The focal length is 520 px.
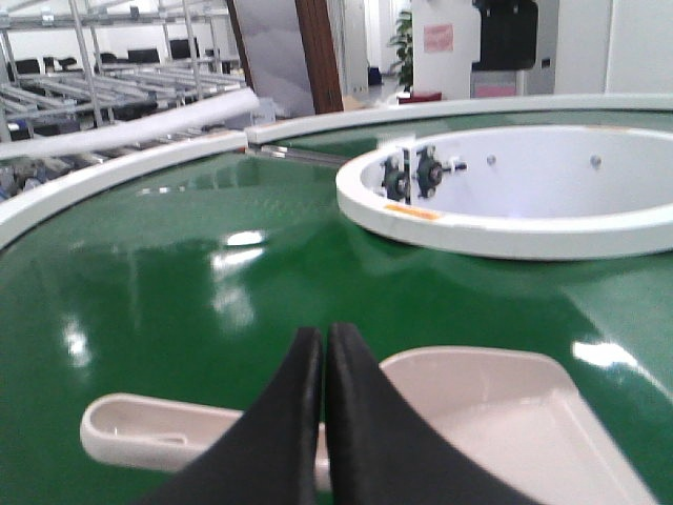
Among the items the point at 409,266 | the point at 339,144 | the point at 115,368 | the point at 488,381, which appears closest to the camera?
the point at 488,381

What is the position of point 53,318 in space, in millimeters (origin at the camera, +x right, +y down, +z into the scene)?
(-278, 90, 541)

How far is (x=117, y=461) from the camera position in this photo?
0.229 metres

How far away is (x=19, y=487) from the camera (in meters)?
0.329

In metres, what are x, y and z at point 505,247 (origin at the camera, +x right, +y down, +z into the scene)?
(0.200, 0.019, 0.567)

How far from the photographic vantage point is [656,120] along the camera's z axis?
1258 millimetres

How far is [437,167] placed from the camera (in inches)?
40.80

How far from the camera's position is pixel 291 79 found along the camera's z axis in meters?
2.029

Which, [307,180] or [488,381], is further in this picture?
[307,180]

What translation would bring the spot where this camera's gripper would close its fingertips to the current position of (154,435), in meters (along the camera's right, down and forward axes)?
(-0.080, 0.067, 0.129)

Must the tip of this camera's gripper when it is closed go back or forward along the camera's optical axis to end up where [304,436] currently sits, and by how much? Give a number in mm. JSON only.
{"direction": "back", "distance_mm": 43}

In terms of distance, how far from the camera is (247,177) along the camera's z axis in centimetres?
105.3

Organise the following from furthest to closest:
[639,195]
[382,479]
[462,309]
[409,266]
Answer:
[639,195] > [409,266] > [462,309] > [382,479]

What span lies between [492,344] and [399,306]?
3.99 inches

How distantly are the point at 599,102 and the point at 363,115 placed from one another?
0.661 meters

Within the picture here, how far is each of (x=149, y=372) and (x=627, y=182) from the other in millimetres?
908

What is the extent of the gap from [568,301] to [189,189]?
720 mm

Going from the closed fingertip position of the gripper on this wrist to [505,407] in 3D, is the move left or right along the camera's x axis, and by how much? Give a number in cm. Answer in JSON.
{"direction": "right", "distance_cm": 12.1}

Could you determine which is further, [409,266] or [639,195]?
[639,195]

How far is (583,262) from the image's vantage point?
54.9 centimetres

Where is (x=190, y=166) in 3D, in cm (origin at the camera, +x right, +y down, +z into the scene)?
(-30.1, -14.7, 119.2)

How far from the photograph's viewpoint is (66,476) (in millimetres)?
335

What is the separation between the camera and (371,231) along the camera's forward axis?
2.265ft

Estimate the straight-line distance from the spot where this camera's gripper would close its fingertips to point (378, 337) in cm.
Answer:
34.4

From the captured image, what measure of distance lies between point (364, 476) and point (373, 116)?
1542mm

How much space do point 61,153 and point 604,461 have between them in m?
1.705

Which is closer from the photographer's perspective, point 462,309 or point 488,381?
point 488,381
